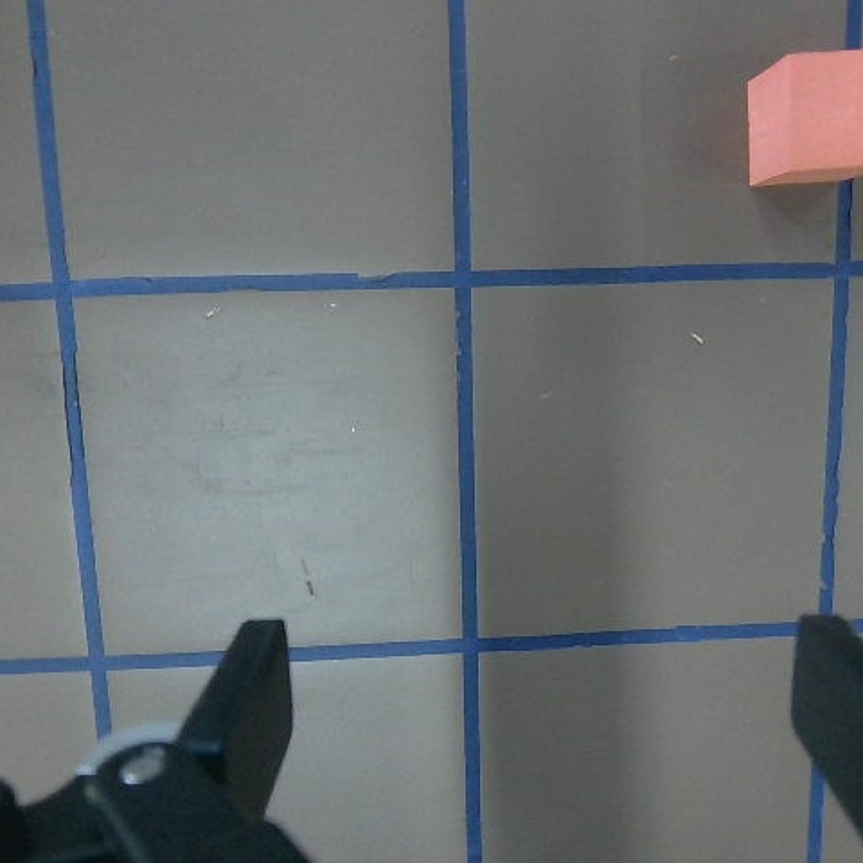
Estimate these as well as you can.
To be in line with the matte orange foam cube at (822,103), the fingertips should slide 6.5 inches right.
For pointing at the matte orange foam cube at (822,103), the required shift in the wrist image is up.
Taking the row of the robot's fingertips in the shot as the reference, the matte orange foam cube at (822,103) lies above it.
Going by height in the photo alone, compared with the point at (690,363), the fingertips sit lower.
